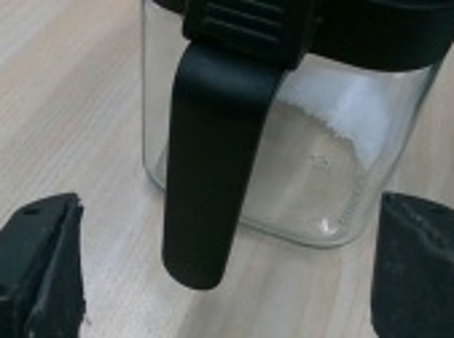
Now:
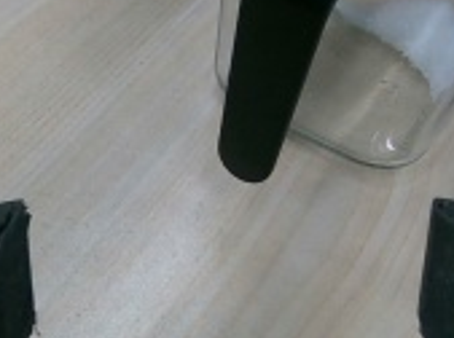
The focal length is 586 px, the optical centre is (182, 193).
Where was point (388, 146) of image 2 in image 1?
[328, 225]
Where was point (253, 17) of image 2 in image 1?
[187, 131]
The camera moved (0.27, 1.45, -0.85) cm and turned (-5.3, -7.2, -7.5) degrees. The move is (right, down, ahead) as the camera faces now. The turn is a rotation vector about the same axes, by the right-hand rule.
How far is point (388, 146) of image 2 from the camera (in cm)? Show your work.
Match in image 1: (328, 225)
Lens distortion: small
With the camera's turn undone = (328, 225) rotated by (5.3, 7.2, 7.5) degrees = (406, 195)
Shift in y = 195 - 146 = 49 px
Pixels from centre = 195 - 193 = 2 px
Depth = (focal length · move down - pixels from centre · move ahead) / shift = (586 · 1.45 - 2 · (-0.85)) / 49 = (849.7 - (-1.7)) / 49 = 851.4 / 49 = 17.4 cm
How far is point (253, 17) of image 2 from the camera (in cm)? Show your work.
Match in image 1: (187, 131)
Lens distortion: small
With the camera's turn undone = (187, 131) rotated by (5.3, 7.2, 7.5) degrees = (273, 81)
Shift in y = 81 - 17 = 64 px
Pixels from centre = 81 - 193 = -112 px
Depth = (focal length · move down - pixels from centre · move ahead) / shift = (586 · 1.45 - (-112) · (-0.85)) / 64 = (849.7 - 95.2) / 64 = 754.5 / 64 = 11.8 cm
